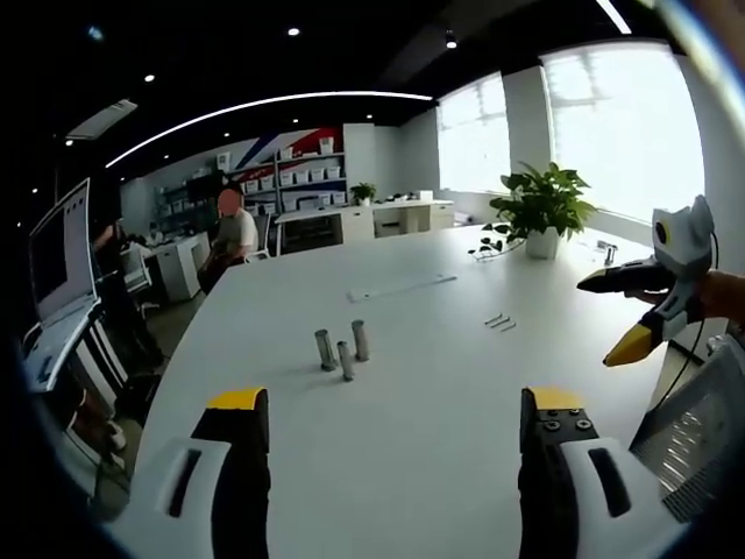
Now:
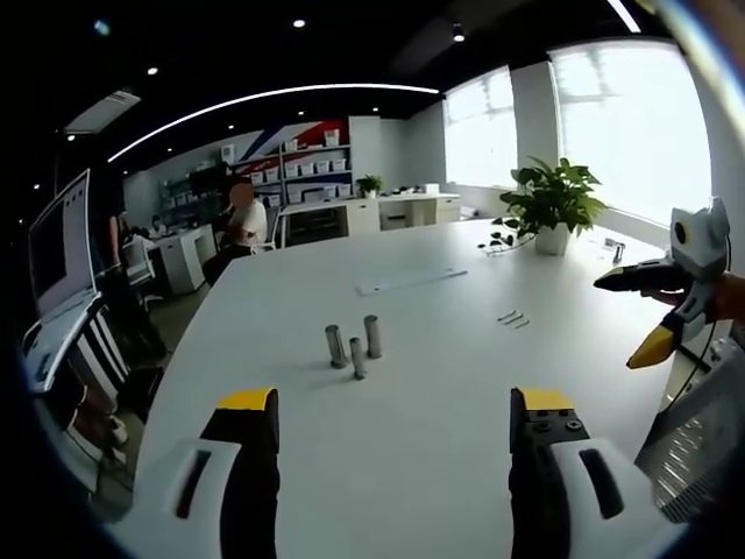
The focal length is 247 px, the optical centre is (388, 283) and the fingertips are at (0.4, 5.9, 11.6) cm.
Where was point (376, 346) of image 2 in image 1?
[364, 349]
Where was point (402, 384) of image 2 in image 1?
[389, 386]
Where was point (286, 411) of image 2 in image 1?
[279, 415]
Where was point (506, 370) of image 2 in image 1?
[496, 373]
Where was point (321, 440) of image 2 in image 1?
[311, 440]
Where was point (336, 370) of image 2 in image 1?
[326, 373]
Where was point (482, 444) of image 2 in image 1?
[476, 446]
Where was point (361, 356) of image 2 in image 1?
[349, 359]
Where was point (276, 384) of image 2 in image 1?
[266, 385]
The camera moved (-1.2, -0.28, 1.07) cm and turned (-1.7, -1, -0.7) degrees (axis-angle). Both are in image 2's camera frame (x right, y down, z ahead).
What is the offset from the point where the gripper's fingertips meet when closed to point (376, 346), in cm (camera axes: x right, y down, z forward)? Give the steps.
Match in image 1: (364, 349)
Lens distortion: small
Without the rotation = (364, 349) rotated by (1.7, 1, 0.7) degrees = (368, 341)
Disparity in x = 368 - 376 = -8 px, too small to triangulate
Estimated depth: about 35.4 cm
Right of the camera: about -1.7 cm
Down from the camera: about 9.2 cm
Offset = (right, down, depth) - fingertips = (-1.7, 9.2, 35.4) - (0.4, 5.9, 11.6) = (-2.1, 3.3, 23.8) cm
Would the fingertips close on that exact spot? no
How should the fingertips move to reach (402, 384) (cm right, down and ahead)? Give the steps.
Match in image 1: (389, 386)
Lens distortion: small
Without the rotation = (389, 386) rotated by (1.7, 1, 0.7) degrees = (392, 378)
Disparity in x = 392 - 402 = -10 px
Pixels from centre = 392 - 388 = 4 px
Depth = (focal length * move right - pixels from centre * move ahead) / disparity = (247 * (-1.2) - 4 * 1.07) / (-10) = (-296.4 - 4.28) / (-10) = -300.68 / (-10) = 30.1 cm
Right of the camera: about 1.8 cm
Down from the camera: about 13.0 cm
Offset = (right, down, depth) - fingertips = (1.8, 13.0, 30.1) - (0.4, 5.9, 11.6) = (1.4, 7.1, 18.5) cm
Would the fingertips close on that exact spot? no
